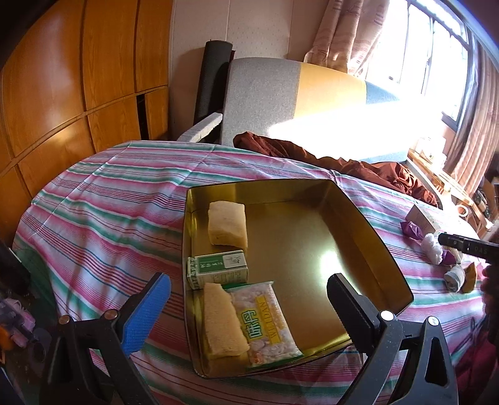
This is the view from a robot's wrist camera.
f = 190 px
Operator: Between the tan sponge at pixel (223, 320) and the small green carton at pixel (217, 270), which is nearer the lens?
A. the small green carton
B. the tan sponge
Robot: B.
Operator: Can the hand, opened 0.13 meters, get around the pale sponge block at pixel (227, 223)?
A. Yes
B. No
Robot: A.
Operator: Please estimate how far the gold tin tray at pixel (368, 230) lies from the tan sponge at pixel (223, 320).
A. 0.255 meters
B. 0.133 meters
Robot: A.
